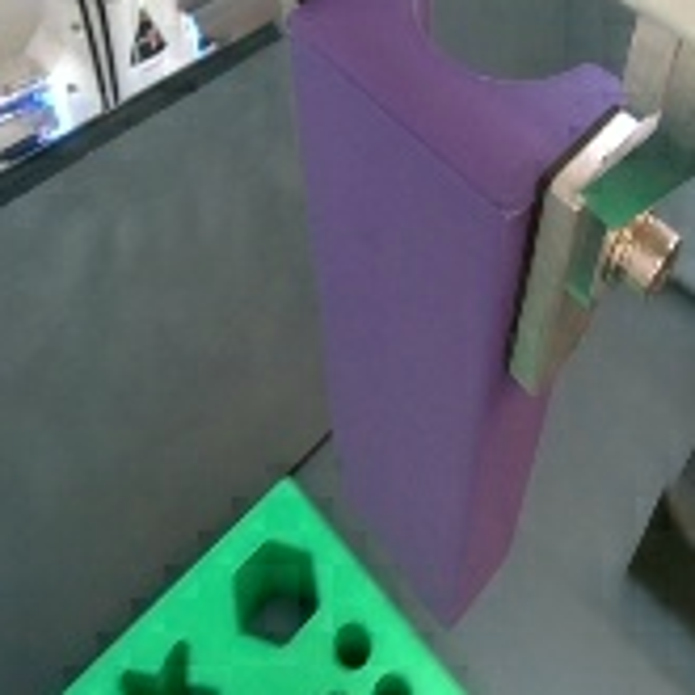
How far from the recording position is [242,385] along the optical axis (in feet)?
1.529

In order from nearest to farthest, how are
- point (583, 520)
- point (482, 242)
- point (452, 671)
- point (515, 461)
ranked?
point (482, 242), point (515, 461), point (452, 671), point (583, 520)

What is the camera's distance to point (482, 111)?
114mm

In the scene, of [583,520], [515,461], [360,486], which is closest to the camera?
[515,461]

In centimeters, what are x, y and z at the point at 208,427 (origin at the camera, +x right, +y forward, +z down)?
(-9.3, 45.3, 4.1)

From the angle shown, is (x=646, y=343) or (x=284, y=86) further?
(x=646, y=343)

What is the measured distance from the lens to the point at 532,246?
4.49 inches

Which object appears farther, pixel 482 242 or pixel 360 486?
pixel 360 486

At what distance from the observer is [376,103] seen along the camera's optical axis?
0.116 metres

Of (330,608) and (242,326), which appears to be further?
(242,326)

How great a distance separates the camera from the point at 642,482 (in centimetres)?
47.9

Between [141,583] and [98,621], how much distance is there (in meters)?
0.029

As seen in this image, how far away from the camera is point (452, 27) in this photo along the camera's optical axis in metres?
0.574

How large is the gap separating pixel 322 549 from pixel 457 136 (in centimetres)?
31.4

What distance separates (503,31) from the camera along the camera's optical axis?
23.75 inches

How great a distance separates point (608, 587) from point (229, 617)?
0.825 feet

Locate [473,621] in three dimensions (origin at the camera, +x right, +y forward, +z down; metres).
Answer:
(0.083, 0.425, 0.135)

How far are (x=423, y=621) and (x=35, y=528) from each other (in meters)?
0.242

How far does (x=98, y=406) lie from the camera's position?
0.419m

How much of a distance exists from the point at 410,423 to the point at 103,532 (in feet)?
1.011

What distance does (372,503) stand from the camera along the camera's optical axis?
21.5 cm

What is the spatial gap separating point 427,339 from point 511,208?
0.043 m

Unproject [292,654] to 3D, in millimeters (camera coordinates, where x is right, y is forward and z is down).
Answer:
(-30, 366, 128)
